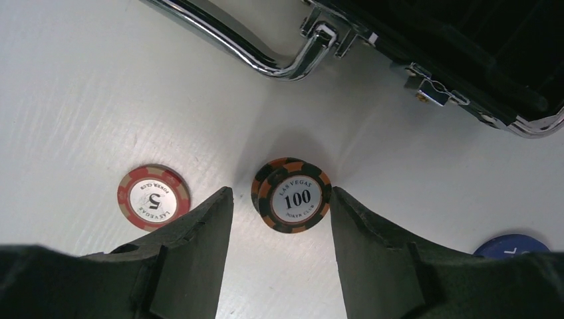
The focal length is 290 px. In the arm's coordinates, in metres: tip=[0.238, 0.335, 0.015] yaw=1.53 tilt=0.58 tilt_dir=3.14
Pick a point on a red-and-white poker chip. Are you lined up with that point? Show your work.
Red-and-white poker chip: pixel (153, 196)
Spot straight below the gripper: (281, 191)
Error right in the image ≈ -0.072 m
Error up in the image ≈ -0.008 m
Image right, in the arm's axes = (cos(yaw), sin(yaw)) = (cos(1.53), sin(1.53)) = (0.041, 0.999)
Image up, in the arm's axes = (-sin(yaw), cos(yaw)) = (-0.999, 0.041)
Move = error right * image right + error up * image up = -0.072 * (0.041, 0.999) + (-0.008) * (-0.999, 0.041) = (0.005, -0.072) m
Target = tip + move = (0.238, 0.335) + (0.005, -0.072) = (0.243, 0.263) m
Length of the move = sqrt(0.005^2 + (-0.072)^2) = 0.072 m
Lined up (within 0.02 m)? 0.072 >= 0.02, so no
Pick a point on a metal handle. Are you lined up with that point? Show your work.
Metal handle: pixel (198, 13)
Spot straight below the gripper: (281, 191)
Error right in the image ≈ -0.036 m
Error up in the image ≈ 0.084 m
Image right, in the arm's axes = (cos(yaw), sin(yaw)) = (cos(1.53), sin(1.53)) = (0.041, 0.999)
Image up, in the arm's axes = (-sin(yaw), cos(yaw)) = (-0.999, 0.041)
Move = error right * image right + error up * image up = -0.036 * (0.041, 0.999) + 0.084 * (-0.999, 0.041) = (-0.085, -0.033) m
Target = tip + move = (0.238, 0.335) + (-0.085, -0.033) = (0.153, 0.302) m
Length of the move = sqrt((-0.085)^2 + (-0.033)^2) = 0.091 m
Lined up (within 0.02 m)? 0.091 >= 0.02, so no
